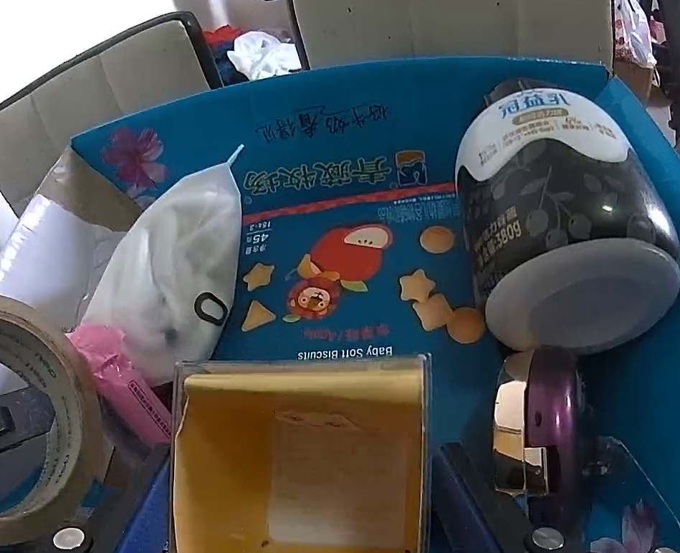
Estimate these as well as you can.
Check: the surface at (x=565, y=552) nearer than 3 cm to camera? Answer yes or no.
No.

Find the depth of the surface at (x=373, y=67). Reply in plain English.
That's 21.2 cm.

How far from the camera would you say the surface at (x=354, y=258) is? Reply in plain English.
That's 20.3 cm.

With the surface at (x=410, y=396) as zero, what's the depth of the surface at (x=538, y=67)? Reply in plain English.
by 9.4 cm

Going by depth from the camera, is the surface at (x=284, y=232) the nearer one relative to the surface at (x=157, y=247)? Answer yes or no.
No.

